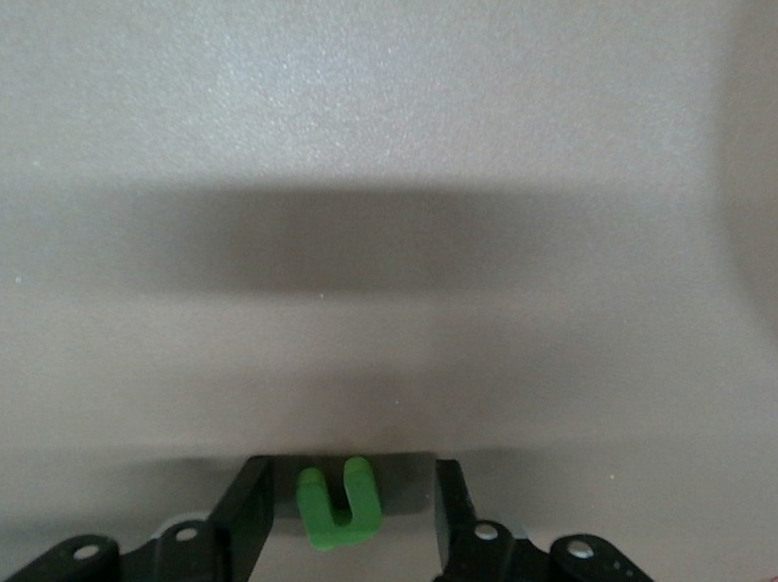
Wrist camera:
Question: Point to the green foam arch letter.
Answer: [340, 531]

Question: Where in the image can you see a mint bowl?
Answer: Mint bowl not found

